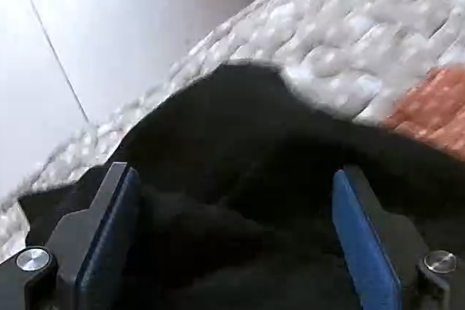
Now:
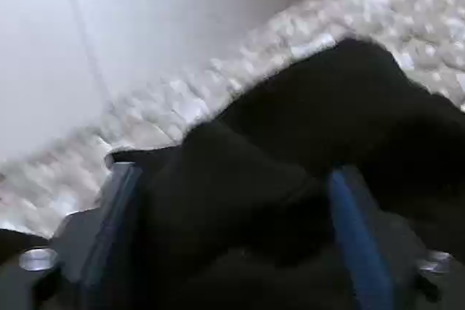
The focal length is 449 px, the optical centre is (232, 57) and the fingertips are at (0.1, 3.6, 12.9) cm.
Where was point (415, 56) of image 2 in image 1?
[314, 65]
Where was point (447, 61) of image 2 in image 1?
[349, 64]
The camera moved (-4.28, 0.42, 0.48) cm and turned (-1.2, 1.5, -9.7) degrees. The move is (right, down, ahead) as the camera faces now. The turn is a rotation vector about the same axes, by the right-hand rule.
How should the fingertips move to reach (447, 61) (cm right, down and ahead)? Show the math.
In image 1: (349, 64)
Lens distortion: too large to triangulate
Depth by eye ≈ 15.3 cm
Right of the camera ≈ 8.0 cm
Down from the camera ≈ 0.1 cm
Offset = (right, down, depth) - fingertips = (8.0, 0.1, 15.3) - (0.1, 3.6, 12.9) = (7.9, -3.5, 2.4) cm
Between the fingers? no
